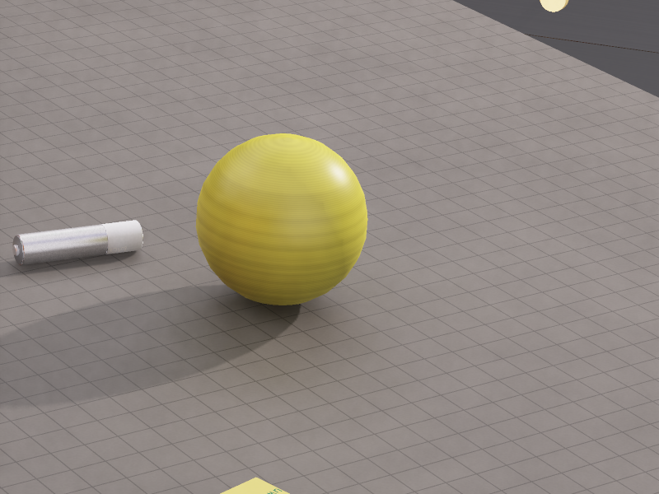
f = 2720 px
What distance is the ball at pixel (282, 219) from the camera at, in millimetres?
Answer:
The distance between the lens and the ball at pixel (282, 219) is 871 mm.
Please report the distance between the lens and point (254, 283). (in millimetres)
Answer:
The z-distance from the camera to point (254, 283) is 882 mm.
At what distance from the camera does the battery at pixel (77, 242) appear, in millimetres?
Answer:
The z-distance from the camera to the battery at pixel (77, 242) is 921 mm.
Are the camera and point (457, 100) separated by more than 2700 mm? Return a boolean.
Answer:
false
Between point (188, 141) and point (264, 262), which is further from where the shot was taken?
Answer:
Seen from the camera, of point (264, 262) and point (188, 141) the further one is point (188, 141).
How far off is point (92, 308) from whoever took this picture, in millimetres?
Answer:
Point (92, 308) is at a depth of 891 mm.
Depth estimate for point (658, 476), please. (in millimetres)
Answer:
In this image, the depth of point (658, 476) is roughly 813 mm.
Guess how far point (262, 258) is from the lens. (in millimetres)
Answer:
From the viewpoint of this photo, point (262, 258) is 875 mm away.
